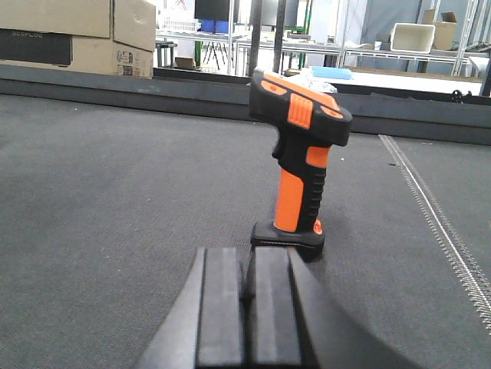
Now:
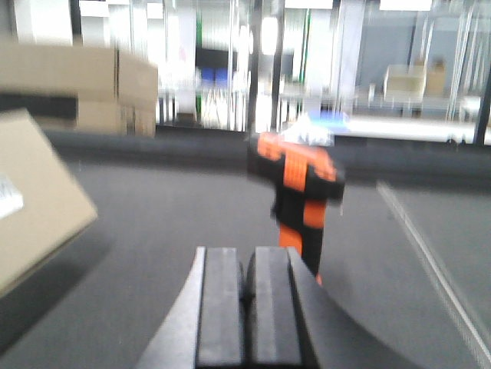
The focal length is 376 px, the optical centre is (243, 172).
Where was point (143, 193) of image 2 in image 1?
[141, 135]
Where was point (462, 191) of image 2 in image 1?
[465, 141]
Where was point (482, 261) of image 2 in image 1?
[482, 208]
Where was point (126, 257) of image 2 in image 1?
[123, 194]
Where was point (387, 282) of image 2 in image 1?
[385, 225]
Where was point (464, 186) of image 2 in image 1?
[468, 137]
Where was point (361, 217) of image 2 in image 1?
[362, 164]
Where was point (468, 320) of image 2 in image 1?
[465, 263]
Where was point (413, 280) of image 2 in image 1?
[411, 224]
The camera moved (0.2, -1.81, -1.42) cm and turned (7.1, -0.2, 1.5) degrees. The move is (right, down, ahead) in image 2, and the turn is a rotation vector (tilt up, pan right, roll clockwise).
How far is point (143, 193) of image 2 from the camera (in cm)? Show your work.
Match in image 1: (141, 135)
Lens distortion: small
With the camera's turn undone = (141, 135) rotated by (-7.1, 0.2, -1.5) degrees = (142, 184)
Shift in y = 184 − 193 = -9 px, too small to triangulate
Estimated depth ≈ 77.6 cm
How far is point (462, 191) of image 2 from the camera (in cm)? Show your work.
Match in image 1: (465, 141)
Lens distortion: small
With the camera's turn undone = (465, 141) rotated by (-7.1, 0.2, -1.5) degrees = (466, 182)
Shift in y = 182 − 191 = -9 px, too small to triangulate
Estimated depth ≈ 84.2 cm
